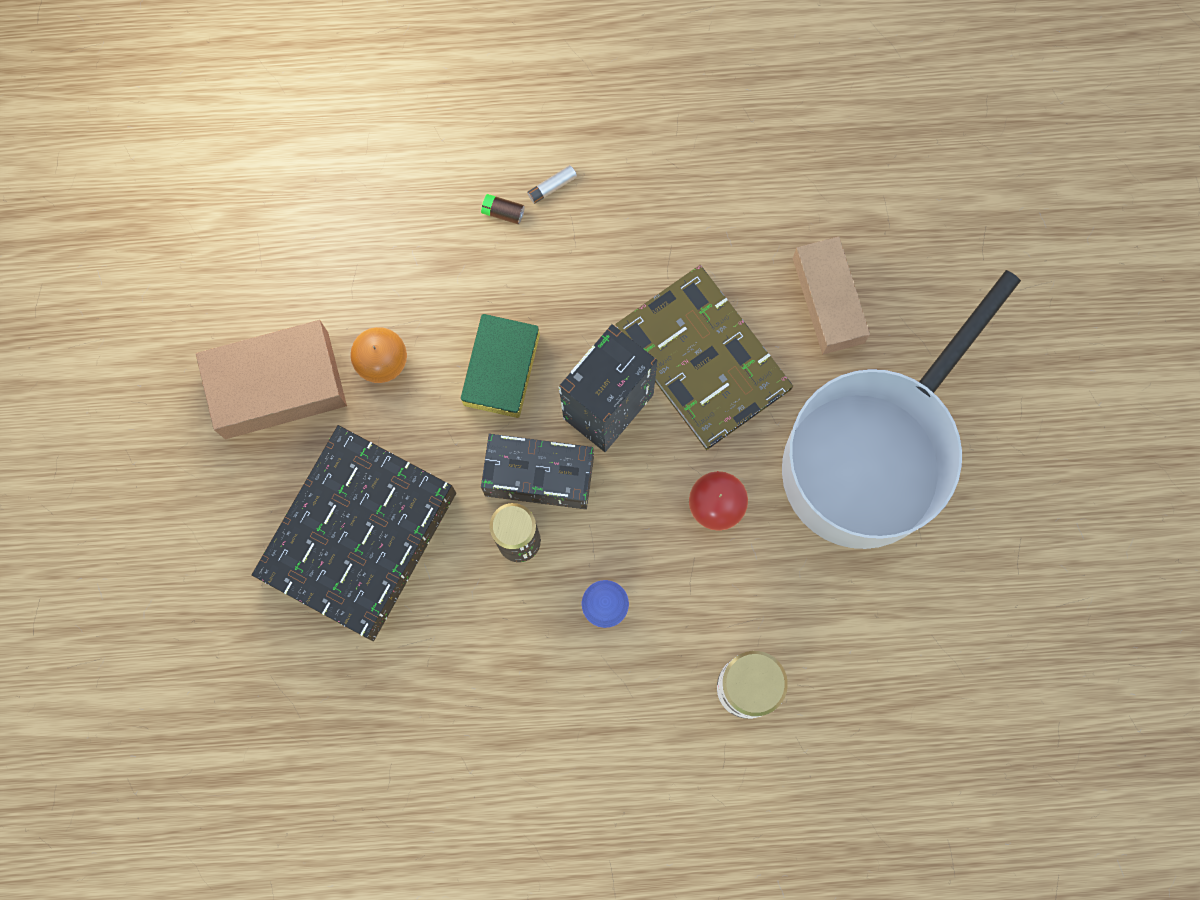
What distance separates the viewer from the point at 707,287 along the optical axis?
1.979 m

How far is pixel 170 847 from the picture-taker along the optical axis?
1.877 m

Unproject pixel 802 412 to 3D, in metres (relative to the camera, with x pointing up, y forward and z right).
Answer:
(0.044, 1.854, 0.236)

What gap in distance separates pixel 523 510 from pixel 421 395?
253 millimetres

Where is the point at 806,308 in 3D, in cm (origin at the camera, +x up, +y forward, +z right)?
(17.8, 199.6, 26.0)

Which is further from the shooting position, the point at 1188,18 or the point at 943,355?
the point at 1188,18

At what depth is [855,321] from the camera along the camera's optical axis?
6.383 ft

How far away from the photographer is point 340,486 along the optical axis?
1.897 m

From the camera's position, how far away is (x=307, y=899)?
186.4cm

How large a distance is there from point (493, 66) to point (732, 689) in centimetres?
86.3

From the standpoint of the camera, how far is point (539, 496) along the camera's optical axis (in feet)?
6.221

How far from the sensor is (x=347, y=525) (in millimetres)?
1888

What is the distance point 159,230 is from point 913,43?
1.001 metres

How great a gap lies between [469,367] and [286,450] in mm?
251

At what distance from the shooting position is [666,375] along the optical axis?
1.958 m
